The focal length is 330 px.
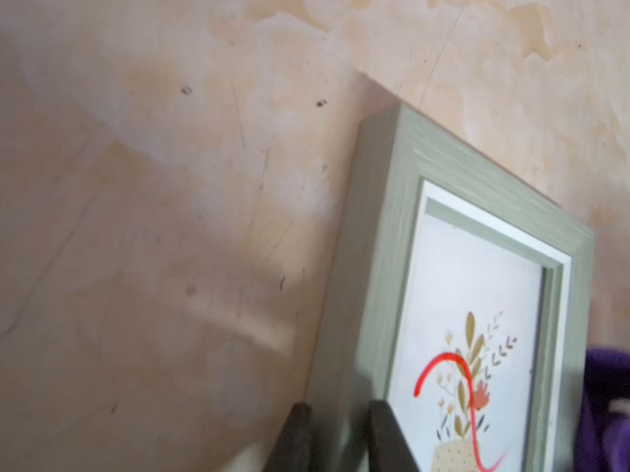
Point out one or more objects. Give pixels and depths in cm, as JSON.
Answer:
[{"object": "red squiggle", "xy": [472, 400], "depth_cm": 13.1}]

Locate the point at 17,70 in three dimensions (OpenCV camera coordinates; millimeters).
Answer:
(-62, -32, 72)

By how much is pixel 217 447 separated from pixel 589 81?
0.913ft

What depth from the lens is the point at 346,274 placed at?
0.334ft

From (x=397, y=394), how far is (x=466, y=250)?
0.058 metres

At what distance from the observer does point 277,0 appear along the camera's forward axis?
0.325 ft

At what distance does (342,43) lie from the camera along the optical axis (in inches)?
4.35

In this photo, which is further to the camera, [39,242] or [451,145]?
[451,145]

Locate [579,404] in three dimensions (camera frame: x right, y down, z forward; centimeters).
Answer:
(13.1, 7.8, 15.8)

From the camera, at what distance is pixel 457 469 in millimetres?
126

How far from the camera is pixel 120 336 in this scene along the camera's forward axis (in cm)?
8.1

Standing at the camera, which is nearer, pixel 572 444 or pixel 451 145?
pixel 451 145

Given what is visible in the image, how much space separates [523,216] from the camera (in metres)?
0.133

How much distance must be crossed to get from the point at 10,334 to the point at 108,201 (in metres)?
0.031

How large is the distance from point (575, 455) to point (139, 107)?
22.3 centimetres

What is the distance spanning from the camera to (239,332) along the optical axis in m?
0.095

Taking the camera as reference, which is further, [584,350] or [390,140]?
[584,350]

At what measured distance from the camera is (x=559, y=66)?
7.28 inches
